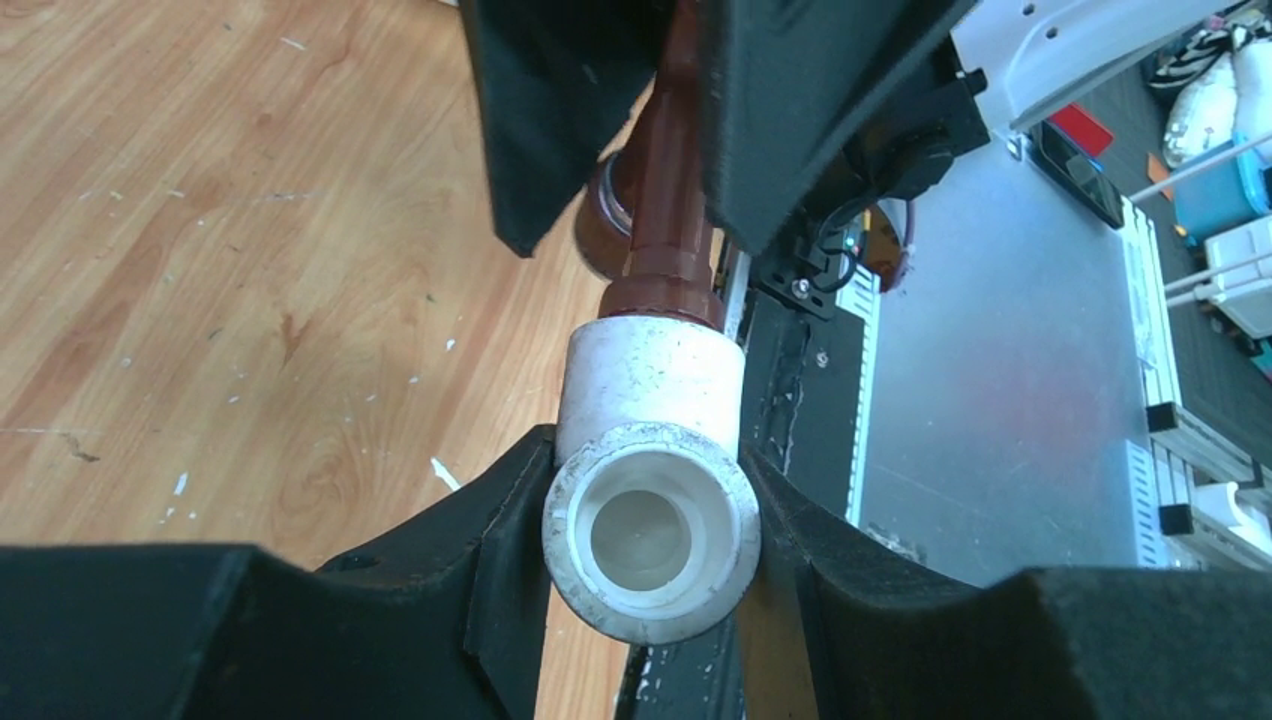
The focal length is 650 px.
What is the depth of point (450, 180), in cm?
35.2
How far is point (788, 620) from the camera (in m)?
0.076
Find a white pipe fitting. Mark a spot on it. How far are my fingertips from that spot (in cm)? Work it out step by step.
Where the fingertips would meet: pixel (644, 447), depth ≈ 14.9 cm
White pipe fitting: pixel (651, 510), depth ≈ 10.4 cm
Forward = object depth - fingertip depth = 10.4 - 14.9 = -4.5 cm
Right of the fingertips ≈ 0.1 cm
Down from the fingertips ≈ 0.5 cm
Straight-line distance = √(forward² + right² + down²) = √((-4.5)² + 0.1² + 0.5²) = 4.5 cm
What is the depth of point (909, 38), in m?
0.117
